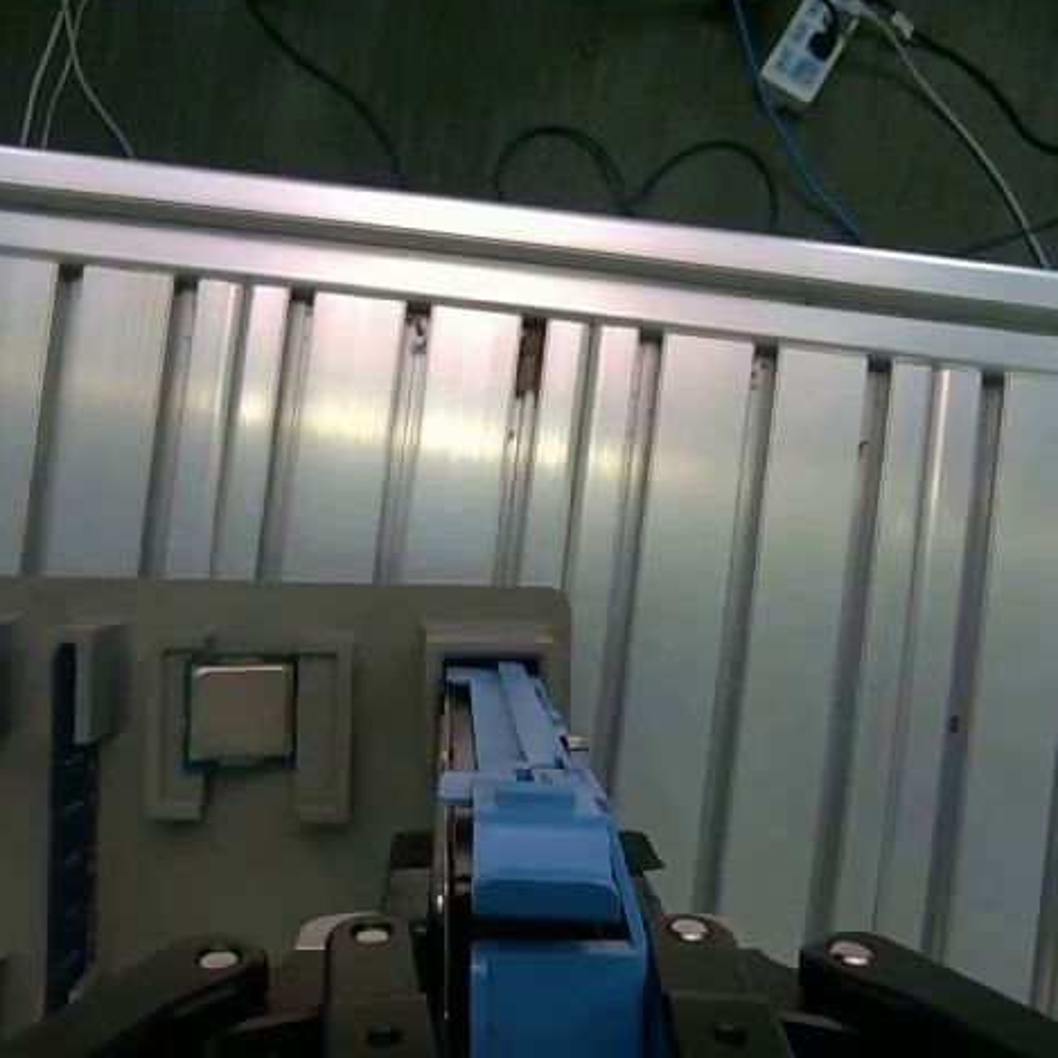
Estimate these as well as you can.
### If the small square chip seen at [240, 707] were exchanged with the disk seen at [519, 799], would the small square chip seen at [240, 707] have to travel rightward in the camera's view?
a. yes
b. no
a. yes

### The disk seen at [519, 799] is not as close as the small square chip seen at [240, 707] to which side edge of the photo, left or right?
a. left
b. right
a. left

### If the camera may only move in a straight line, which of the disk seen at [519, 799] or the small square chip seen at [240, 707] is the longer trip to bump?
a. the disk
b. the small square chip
b. the small square chip

